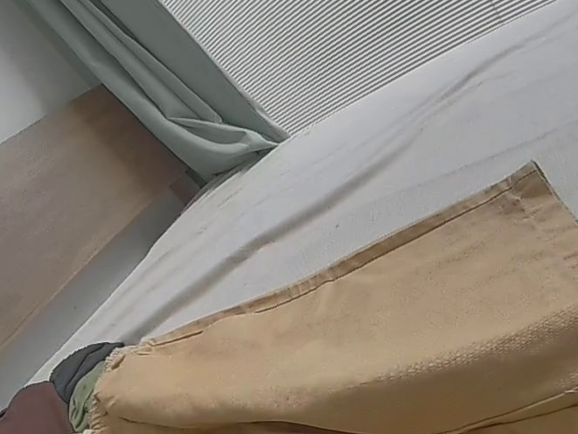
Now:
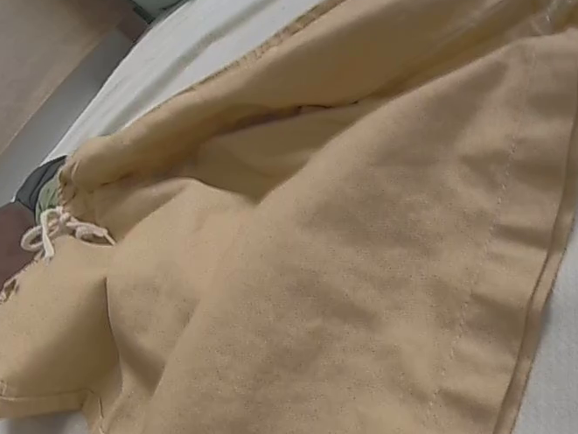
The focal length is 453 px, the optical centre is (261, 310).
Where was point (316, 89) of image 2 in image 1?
[385, 427]
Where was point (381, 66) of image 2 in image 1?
[462, 418]
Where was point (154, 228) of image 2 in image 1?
out of view
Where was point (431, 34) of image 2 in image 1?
[523, 394]
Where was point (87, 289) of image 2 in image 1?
out of view
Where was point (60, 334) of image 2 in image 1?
out of view
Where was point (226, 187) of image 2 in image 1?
out of view
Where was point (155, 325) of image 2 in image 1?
out of view
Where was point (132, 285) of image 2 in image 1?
out of view
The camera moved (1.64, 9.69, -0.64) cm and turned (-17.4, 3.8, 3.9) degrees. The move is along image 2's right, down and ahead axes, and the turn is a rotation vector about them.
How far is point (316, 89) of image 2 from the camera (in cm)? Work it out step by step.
Match in image 1: (385, 427)
Lens distortion: too large to triangulate
Depth: about 21.1 cm
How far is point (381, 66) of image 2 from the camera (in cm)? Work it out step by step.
Match in image 1: (462, 418)
Lens distortion: too large to triangulate
Depth: about 19.0 cm
